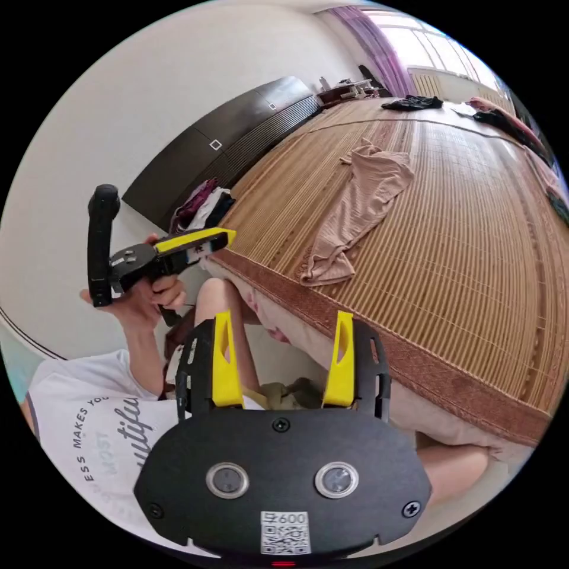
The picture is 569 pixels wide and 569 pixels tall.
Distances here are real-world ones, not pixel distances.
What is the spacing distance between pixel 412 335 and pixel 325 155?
0.747m

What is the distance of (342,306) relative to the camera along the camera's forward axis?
0.974ft

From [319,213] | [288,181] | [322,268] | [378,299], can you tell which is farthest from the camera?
[288,181]

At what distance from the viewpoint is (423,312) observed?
0.212 metres

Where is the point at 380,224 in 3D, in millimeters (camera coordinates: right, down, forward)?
(210, -143, 313)

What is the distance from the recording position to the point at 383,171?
0.366 metres

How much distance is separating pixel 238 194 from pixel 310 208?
0.622 meters

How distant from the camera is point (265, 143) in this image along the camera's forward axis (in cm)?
111.8

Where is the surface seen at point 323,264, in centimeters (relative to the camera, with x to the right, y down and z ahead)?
(8.4, -5.6, 35.1)

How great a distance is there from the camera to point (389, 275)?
0.266 metres

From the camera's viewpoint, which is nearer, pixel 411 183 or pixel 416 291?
pixel 416 291

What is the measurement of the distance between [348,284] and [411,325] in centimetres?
13.6

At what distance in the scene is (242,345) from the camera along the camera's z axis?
0.497 m

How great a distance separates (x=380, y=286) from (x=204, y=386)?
0.971 ft

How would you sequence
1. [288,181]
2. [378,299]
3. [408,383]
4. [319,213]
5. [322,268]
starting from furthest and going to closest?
[288,181]
[319,213]
[322,268]
[378,299]
[408,383]

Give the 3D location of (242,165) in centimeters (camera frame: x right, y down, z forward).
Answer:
(-34.3, -102.1, 110.8)

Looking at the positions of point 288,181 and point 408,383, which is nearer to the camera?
point 408,383

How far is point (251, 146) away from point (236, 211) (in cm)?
87.8

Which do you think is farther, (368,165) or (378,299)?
(368,165)

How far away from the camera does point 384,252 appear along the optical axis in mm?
286

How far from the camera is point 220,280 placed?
560mm

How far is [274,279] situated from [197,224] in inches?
23.28

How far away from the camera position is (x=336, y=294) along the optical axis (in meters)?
0.311
